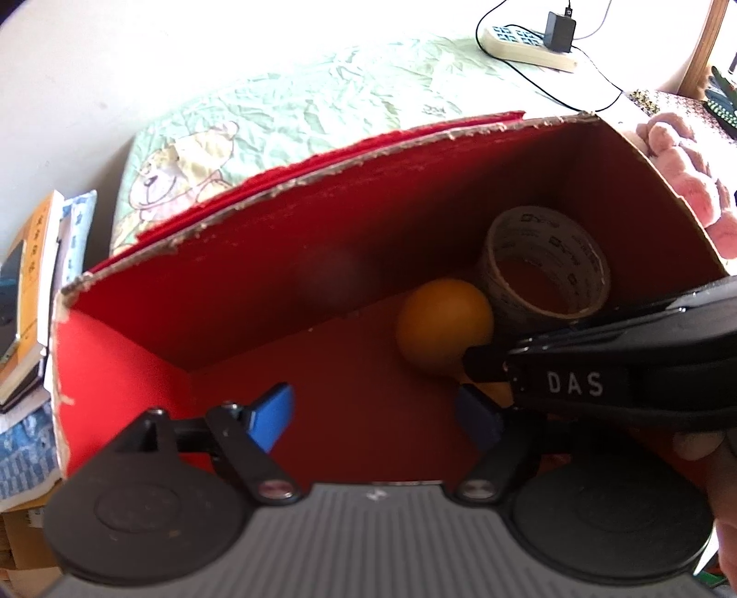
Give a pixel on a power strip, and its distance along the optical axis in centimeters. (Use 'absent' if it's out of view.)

x=525, y=44, 38.4 cm

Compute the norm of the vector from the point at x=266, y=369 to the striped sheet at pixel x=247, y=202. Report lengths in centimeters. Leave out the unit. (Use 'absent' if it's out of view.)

absent

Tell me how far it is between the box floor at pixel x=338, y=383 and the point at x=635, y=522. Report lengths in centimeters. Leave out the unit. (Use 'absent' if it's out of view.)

18.9

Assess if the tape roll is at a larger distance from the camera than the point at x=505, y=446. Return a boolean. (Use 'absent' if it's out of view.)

true

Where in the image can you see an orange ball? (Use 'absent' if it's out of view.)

x=441, y=331

